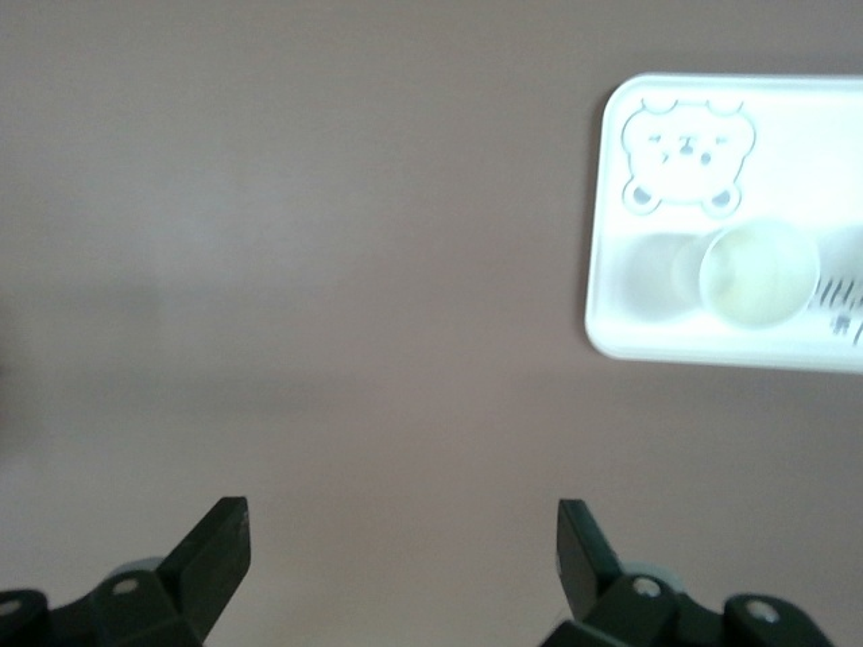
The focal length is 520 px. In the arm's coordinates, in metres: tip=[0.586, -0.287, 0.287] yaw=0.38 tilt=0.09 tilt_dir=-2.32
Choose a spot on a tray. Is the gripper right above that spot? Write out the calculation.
Tray: at (771, 144)
Where the gripper would land: (450, 357)
Gap right in the picture ~ 0.255 m
Gap up in the picture ~ 0.169 m
Picture right, in the arm's axes = (cos(yaw), sin(yaw)) = (cos(0.38), sin(0.38)) = (0.929, 0.371)
Picture up, in the arm's axes = (-sin(yaw), cos(yaw)) = (-0.371, 0.929)
Move = gap right * picture right + gap up * picture up = 0.255 * (0.929, 0.371) + 0.169 * (-0.371, 0.929) = (0.174, 0.252) m
Goal = tip + move = (0.586, -0.287) + (0.174, 0.252) = (0.760, -0.035) m
Length of the move = sqrt(0.174**2 + 0.252**2) = 0.306 m
Lined up (within 0.02 m)? 0.306 >= 0.02, so no
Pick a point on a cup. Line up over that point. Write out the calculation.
Cup: at (750, 272)
Where the gripper would land: (450, 357)
Gap right in the picture ~ 0.239 m
Gap up in the picture ~ 0.069 m
Picture right, in the arm's axes = (cos(yaw), sin(yaw)) = (cos(0.38), sin(0.38)) = (0.929, 0.371)
Picture up, in the arm's axes = (-sin(yaw), cos(yaw)) = (-0.371, 0.929)
Move = gap right * picture right + gap up * picture up = 0.239 * (0.929, 0.371) + 0.069 * (-0.371, 0.929) = (0.196, 0.153) m
Goal = tip + move = (0.586, -0.287) + (0.196, 0.153) = (0.782, -0.134) m
Length of the move = sqrt(0.196**2 + 0.153**2) = 0.249 m
Lined up before the move (within 0.02 m)? 0.249 >= 0.02, so no
